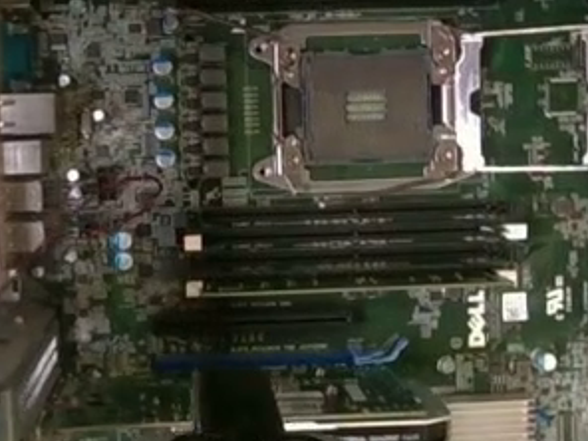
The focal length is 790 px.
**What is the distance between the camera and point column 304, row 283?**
36.2 cm

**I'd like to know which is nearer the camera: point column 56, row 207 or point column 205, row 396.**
point column 205, row 396

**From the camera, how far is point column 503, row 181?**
37.6 cm

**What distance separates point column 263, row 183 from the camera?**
35.7 cm

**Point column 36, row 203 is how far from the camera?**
32.7 cm

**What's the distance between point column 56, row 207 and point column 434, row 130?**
17.3 cm

